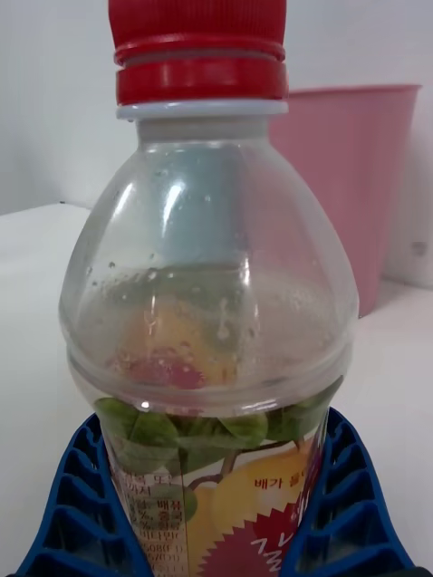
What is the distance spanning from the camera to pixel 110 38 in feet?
2.027

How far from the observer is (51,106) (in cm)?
80.9

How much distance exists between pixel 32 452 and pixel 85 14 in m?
0.727

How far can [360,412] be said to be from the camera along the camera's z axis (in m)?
0.267

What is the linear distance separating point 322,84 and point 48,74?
64.3 cm

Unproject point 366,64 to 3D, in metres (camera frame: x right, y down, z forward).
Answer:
(0.166, -0.248, 0.393)

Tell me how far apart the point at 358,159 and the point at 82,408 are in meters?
0.307

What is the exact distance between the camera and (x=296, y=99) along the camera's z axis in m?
0.288

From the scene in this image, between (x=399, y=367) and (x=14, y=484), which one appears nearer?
(x=14, y=484)

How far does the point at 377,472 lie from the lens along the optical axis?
8.76 inches

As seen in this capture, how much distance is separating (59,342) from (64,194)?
0.671 metres

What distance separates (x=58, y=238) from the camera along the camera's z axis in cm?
68.3

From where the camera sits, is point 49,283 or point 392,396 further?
point 49,283

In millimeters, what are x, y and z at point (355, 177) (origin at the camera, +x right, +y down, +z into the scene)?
(120, -96, 309)

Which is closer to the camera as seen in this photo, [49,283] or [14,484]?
[14,484]

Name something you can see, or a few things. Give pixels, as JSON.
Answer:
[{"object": "PET bottle", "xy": [207, 296]}]

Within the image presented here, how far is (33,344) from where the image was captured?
0.366m

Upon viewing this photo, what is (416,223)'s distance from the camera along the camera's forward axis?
0.423 metres
